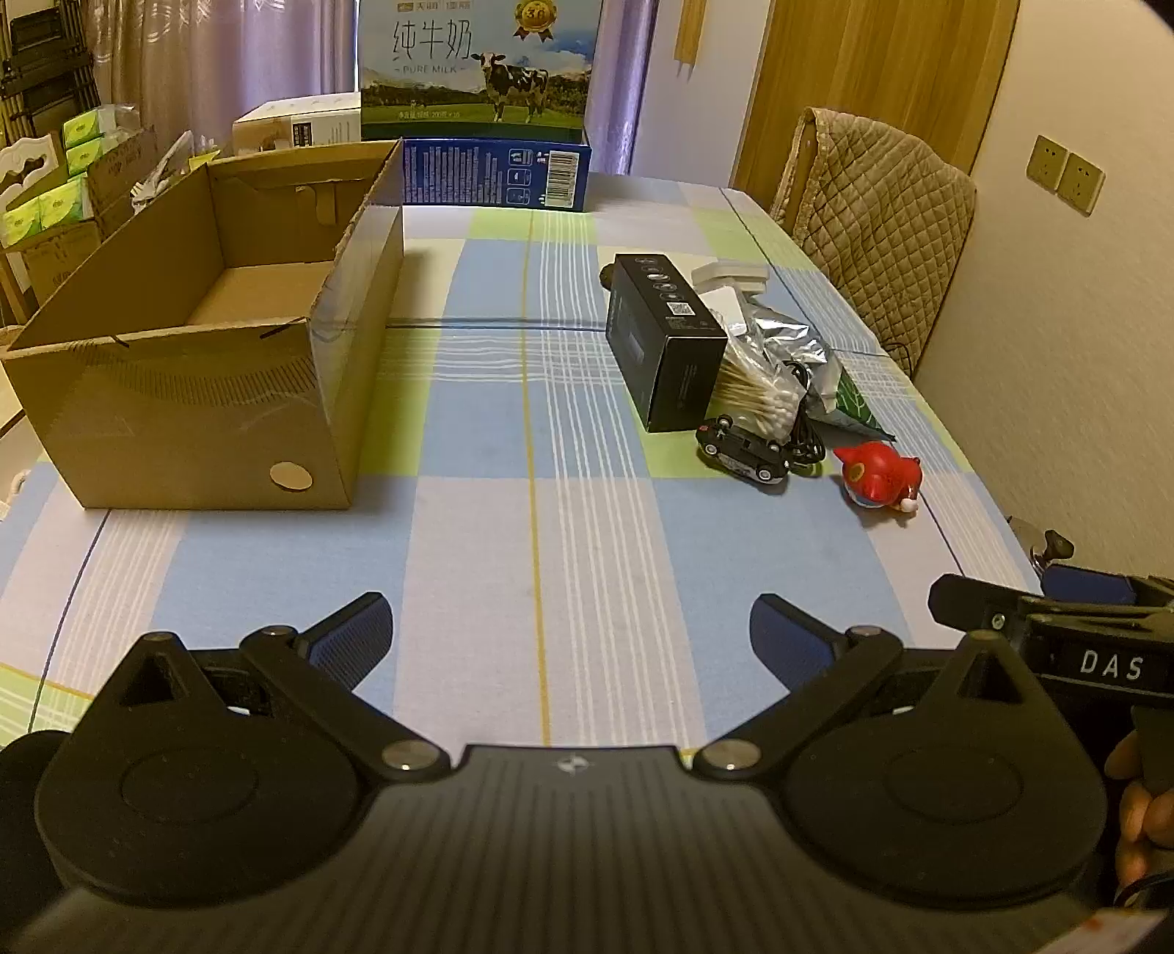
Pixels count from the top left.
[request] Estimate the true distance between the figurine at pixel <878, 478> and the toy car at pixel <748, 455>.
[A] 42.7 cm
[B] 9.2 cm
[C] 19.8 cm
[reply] [B]
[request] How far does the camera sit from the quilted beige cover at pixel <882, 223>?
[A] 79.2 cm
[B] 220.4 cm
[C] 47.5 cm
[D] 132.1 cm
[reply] [A]
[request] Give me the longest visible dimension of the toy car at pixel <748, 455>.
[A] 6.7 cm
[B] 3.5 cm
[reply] [A]
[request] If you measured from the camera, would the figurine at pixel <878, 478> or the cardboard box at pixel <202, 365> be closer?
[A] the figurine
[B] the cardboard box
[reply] [B]
